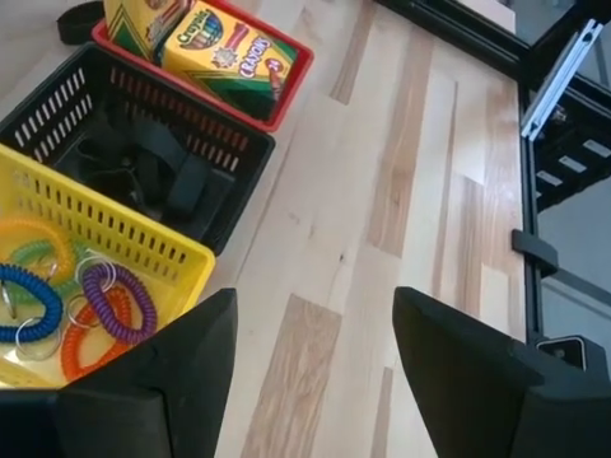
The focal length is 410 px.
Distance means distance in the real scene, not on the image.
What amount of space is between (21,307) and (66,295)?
2.6 cm

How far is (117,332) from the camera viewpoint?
9.66 inches

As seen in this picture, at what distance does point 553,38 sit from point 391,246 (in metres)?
0.41

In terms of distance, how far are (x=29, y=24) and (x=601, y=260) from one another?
2.13 meters

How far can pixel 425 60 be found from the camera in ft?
1.81

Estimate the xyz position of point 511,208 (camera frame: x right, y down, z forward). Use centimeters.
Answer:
(23.4, -2.4, 48.2)

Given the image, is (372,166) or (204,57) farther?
(372,166)

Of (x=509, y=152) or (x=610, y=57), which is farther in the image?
(x=610, y=57)

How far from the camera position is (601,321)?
1650 mm

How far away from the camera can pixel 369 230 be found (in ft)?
1.27

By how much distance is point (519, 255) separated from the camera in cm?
45.0

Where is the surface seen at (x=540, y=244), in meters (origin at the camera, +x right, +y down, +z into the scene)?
(0.253, 0.017, 0.456)

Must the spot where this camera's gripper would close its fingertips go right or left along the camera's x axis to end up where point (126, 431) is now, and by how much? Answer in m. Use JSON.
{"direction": "left", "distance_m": 0.024}

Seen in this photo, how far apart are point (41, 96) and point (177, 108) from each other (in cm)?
9.2

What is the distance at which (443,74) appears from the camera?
553 mm

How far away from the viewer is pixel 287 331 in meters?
0.31

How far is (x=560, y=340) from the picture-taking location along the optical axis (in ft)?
1.21

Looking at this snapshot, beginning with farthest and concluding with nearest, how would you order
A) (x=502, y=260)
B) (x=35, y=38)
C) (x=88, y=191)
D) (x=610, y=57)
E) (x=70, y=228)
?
(x=610, y=57) → (x=502, y=260) → (x=35, y=38) → (x=70, y=228) → (x=88, y=191)

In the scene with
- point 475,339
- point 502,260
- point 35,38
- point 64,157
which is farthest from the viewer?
point 502,260

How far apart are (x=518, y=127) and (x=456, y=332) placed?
0.57 m

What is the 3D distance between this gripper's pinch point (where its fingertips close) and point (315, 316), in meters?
0.22

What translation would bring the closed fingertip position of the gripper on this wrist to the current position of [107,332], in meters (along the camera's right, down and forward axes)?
(-0.125, 0.043, 0.135)

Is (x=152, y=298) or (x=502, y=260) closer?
(x=152, y=298)

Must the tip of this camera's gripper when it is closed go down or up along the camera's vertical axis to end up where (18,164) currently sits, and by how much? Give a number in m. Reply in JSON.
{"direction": "up", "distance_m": 0.058}

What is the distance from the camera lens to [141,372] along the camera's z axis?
6.1cm

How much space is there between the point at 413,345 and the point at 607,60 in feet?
11.50

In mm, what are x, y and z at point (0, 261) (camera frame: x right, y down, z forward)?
(-188, 20, 242)
